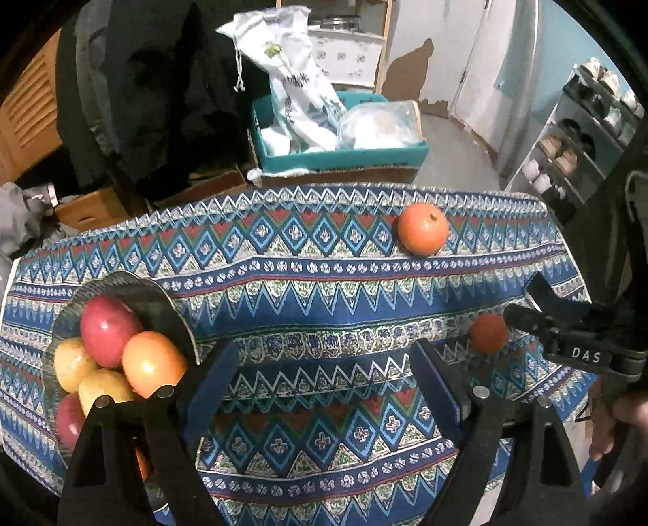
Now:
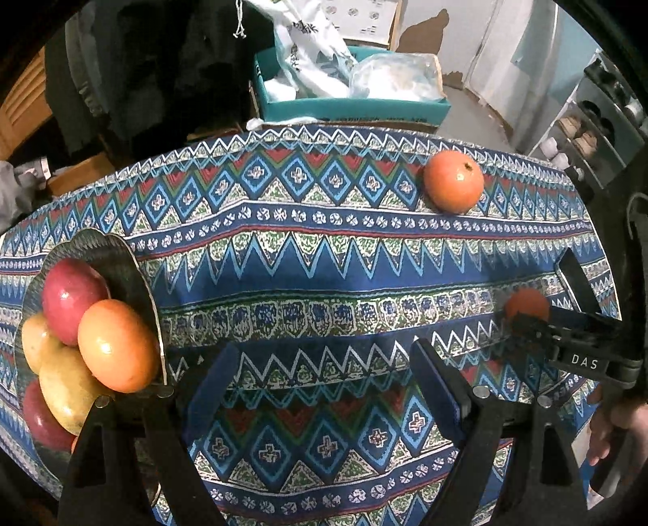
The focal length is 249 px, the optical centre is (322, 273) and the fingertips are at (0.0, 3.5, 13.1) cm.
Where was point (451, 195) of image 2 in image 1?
[419, 242]
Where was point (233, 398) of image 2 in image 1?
[250, 405]
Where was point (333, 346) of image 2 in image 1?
[324, 366]
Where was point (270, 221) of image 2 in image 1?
[275, 271]
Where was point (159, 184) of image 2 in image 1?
[179, 234]
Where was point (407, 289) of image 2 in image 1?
[382, 321]
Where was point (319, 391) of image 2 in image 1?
[315, 398]
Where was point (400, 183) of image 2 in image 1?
[378, 233]
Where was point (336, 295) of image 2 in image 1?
[326, 328]
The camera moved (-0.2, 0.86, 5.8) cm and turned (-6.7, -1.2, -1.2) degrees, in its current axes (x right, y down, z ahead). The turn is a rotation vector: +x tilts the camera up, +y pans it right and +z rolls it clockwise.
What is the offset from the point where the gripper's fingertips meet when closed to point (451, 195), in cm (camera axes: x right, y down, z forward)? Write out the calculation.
Match in image 1: (419, 242)
Lens distortion: too large to triangulate
Estimated depth: about 19.2 cm
Right of the camera: about 11.4 cm
Down from the camera: about -6.9 cm
From the fingertips = (right, down, depth) - fingertips = (11.4, -6.9, 19.2) - (0.0, 3.5, 13.1) = (11.4, -10.4, 6.1) cm
Would the fingertips close on that exact spot? no
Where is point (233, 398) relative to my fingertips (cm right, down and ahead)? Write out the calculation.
Match in image 1: (250, 405)
Lens distortion: too large to triangulate
Estimated depth: about 13.4 cm
Right of the camera: about -5.5 cm
Down from the camera: about 7.8 cm
From the fingertips = (right, down, depth) - fingertips = (-5.5, 7.8, 13.4) - (0.0, 3.5, 13.1) = (-5.5, 4.3, 0.3) cm
Would the fingertips close on that exact spot? no
